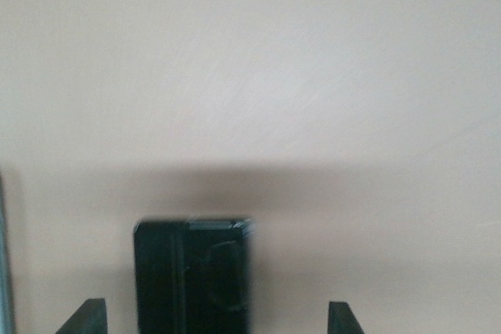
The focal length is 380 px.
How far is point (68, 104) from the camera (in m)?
0.231
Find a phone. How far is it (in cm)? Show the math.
Position in the image: (192, 281)
Edges: (138, 311), (249, 311)
Span in pixels = 249 - 138 = 111 px
Real span ≈ 7.0 cm
Depth = focal length · real span / span in pixels = 380 · 7.0 / 111 = 24.0 cm
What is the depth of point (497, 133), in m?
0.226
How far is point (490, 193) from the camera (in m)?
0.230
